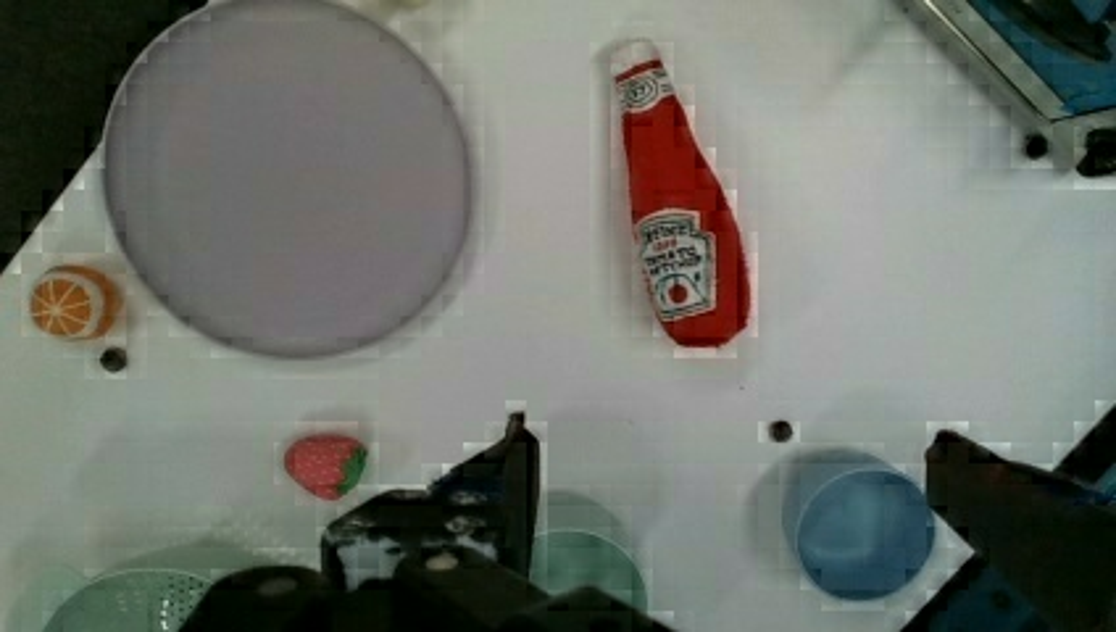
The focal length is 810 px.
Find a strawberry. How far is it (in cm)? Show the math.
Location: (327, 456)
Edge pixels: (303, 437), (351, 486)
Size in pixels = √((351 − 303)² + (486 − 437)²) = 69 px
Real size ≈ 4.5 cm
Depth = focal length × real size / size in pixels = 810 × 4.5 / 69 = 52.8 cm
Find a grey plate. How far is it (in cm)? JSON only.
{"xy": [288, 156], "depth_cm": 49.1}
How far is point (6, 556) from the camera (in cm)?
54.8
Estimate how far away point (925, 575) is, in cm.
52.8
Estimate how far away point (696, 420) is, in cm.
53.0
